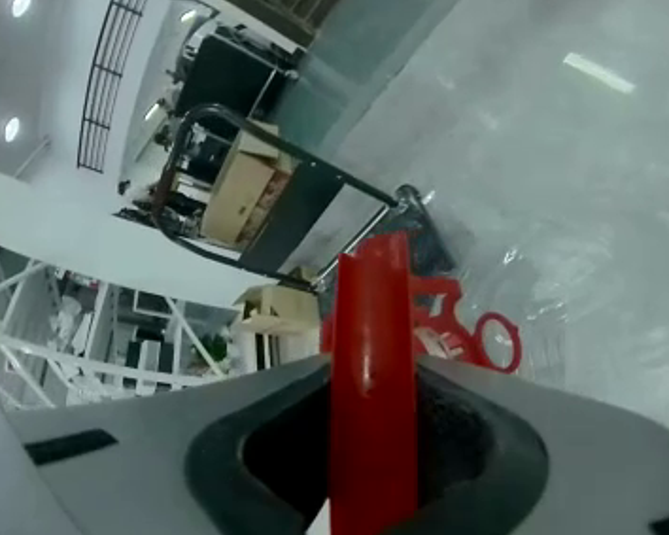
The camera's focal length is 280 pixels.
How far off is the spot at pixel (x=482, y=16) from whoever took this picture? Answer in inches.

25.9 inches

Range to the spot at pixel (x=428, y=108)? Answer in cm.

94.7 centimetres

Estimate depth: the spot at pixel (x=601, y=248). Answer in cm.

48.8 centimetres

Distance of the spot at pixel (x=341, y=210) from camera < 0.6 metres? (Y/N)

N

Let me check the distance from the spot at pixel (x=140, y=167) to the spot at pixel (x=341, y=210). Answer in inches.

345.1 inches

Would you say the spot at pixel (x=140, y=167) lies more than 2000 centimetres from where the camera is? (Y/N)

N

